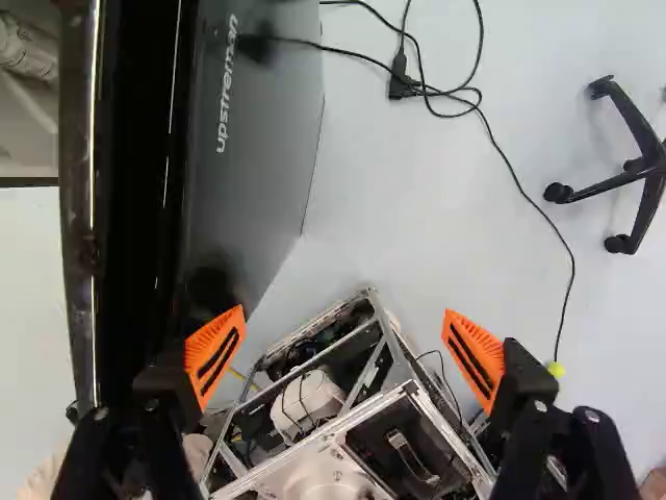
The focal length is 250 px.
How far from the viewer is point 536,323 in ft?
3.582

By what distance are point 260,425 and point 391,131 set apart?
3.140 feet

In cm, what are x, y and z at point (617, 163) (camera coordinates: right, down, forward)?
(105.1, -38.2, 91.5)

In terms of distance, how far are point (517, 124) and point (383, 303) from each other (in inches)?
31.58

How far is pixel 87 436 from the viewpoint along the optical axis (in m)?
0.090

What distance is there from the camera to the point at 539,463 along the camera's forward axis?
8.4cm

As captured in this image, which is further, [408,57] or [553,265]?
[553,265]

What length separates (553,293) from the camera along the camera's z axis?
1.055 m

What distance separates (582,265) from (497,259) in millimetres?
386

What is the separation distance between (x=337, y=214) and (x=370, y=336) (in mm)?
451

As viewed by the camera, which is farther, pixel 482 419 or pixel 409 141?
pixel 482 419

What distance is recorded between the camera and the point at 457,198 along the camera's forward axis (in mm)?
916

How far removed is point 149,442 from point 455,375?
1262 millimetres

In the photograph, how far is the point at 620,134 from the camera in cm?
88.5

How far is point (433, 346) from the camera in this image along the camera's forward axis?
108.1 centimetres

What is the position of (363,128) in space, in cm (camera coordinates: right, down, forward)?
(7.0, -44.9, 83.1)

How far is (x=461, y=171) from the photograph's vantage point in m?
0.889

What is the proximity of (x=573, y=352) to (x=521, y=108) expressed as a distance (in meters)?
1.109

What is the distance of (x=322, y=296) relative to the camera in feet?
3.210

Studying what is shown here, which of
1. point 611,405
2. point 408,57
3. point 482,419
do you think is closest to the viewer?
point 408,57

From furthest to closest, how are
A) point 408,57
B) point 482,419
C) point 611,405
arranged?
point 611,405 > point 482,419 > point 408,57

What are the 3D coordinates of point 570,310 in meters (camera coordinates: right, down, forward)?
(1.011, 0.214, 1.087)
